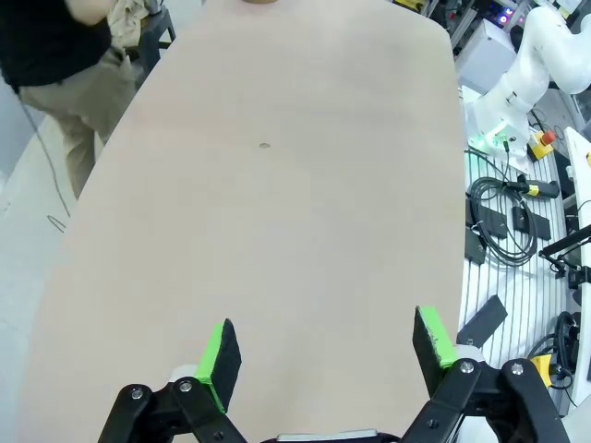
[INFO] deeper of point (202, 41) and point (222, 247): Point (202, 41).
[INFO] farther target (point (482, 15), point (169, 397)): Point (482, 15).
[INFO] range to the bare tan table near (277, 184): 48.3 centimetres.
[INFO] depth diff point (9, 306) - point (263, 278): 61.0 centimetres.
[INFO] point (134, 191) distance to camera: 44.1 centimetres.
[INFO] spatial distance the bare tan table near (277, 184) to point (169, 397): 40.7 centimetres.
